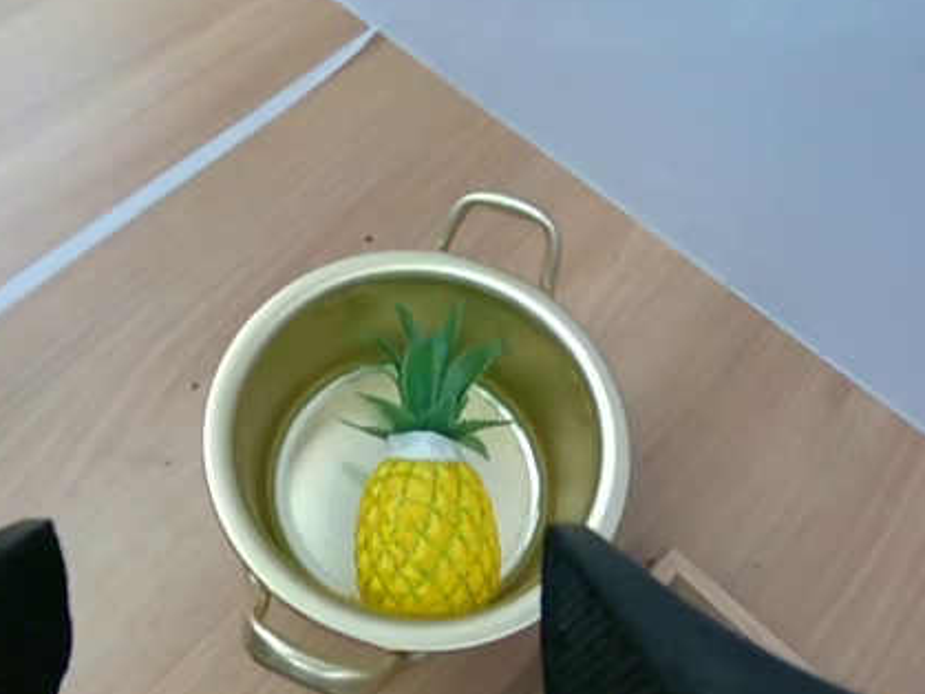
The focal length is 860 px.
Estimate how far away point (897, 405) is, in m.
0.425
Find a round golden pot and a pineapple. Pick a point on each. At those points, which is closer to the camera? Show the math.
Round golden pot: pixel (285, 469), depth: about 38.7 cm
Pineapple: pixel (427, 529), depth: about 32.6 cm
Comparison: 32.6 < 38.7
Answer: pineapple
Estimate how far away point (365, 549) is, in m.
0.336
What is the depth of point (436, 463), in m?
0.344
